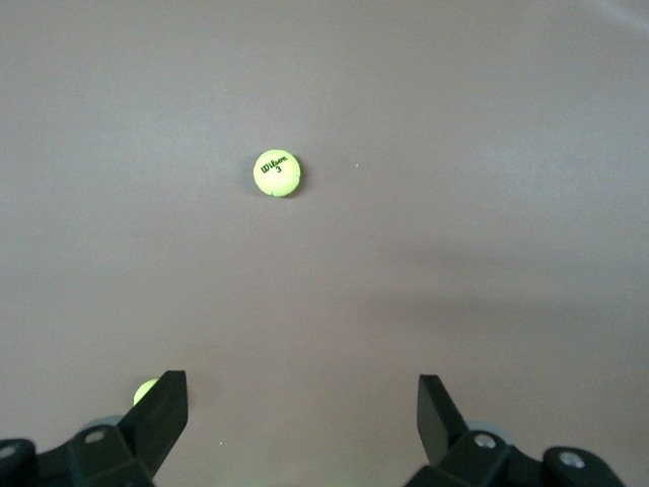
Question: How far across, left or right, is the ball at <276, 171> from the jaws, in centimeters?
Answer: That's 6.3 cm to the left.

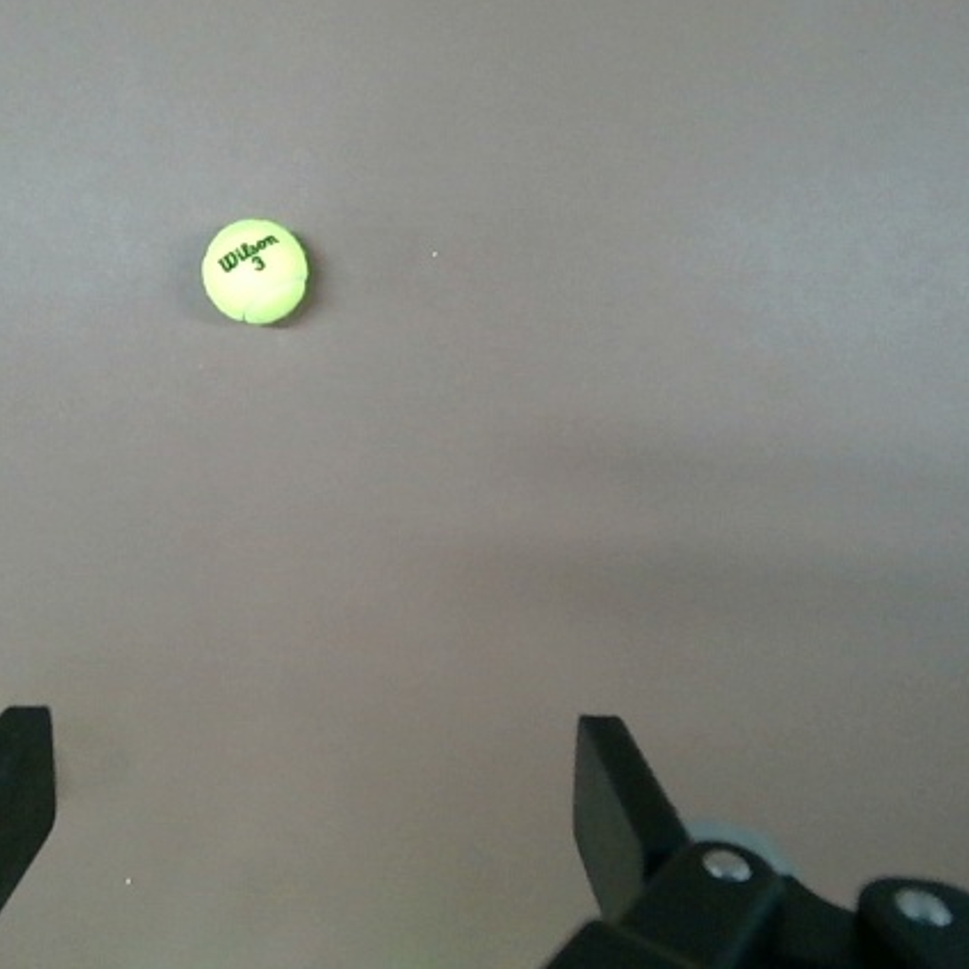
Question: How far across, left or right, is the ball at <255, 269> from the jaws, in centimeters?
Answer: That's 6.4 cm to the left.

